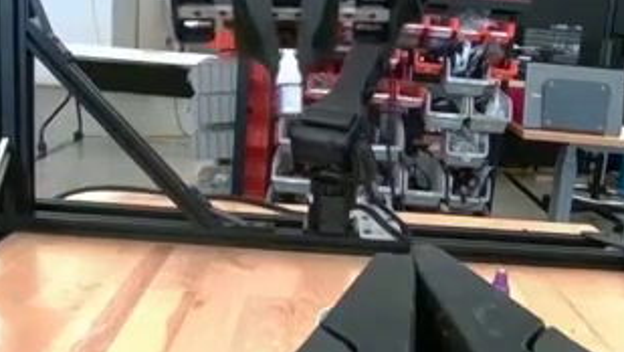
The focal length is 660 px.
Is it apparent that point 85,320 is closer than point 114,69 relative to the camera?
Yes

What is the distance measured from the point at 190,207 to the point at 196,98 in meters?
2.034

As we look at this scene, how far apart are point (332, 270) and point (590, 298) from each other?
273 mm

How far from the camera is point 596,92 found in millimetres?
2204

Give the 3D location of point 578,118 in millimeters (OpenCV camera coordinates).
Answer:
(927, -201, 2223)

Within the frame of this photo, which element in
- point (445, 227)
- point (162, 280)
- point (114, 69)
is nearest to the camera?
point (162, 280)

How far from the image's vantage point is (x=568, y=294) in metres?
0.677

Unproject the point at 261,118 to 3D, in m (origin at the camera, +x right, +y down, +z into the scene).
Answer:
(-0.192, -0.225, 2.553)

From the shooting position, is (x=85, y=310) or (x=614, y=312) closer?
(x=85, y=310)

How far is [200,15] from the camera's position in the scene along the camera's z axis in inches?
20.75

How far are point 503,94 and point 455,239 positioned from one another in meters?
1.615

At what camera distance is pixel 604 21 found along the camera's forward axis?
13.503 ft

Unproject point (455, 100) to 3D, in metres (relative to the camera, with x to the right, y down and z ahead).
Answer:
(0.499, -0.264, 2.248)

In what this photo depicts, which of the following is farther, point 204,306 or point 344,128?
point 344,128

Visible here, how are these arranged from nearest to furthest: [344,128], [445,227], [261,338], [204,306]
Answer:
[261,338] < [204,306] < [344,128] < [445,227]

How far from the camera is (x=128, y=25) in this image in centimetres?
492.1

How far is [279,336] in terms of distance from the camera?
0.555m

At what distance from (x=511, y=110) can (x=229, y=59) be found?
110.0 cm

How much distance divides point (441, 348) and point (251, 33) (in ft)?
1.474

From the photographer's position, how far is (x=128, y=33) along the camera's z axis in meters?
4.931

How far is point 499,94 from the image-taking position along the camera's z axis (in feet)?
7.376

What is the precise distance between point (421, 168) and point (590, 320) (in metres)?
1.697

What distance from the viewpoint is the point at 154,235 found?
0.753 metres
